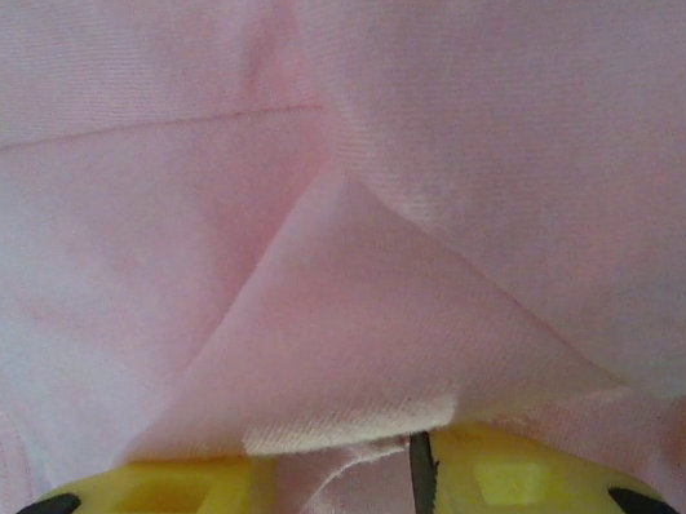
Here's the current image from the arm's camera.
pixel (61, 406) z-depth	14.8 cm
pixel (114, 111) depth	9.7 cm
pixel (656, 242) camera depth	6.7 cm
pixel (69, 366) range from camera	14.0 cm
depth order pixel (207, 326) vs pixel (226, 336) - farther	Pixel (207, 326)
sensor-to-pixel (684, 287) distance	6.8 cm
